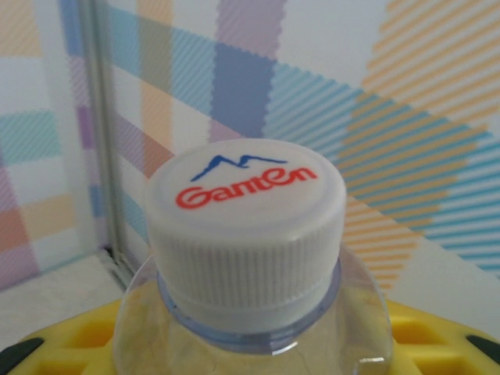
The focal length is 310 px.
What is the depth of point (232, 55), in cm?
32.2
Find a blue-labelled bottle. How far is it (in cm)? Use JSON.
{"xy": [251, 288], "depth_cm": 6.2}
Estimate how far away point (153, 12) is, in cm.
39.8
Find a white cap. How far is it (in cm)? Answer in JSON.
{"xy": [245, 212], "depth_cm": 6.4}
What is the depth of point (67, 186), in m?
0.61
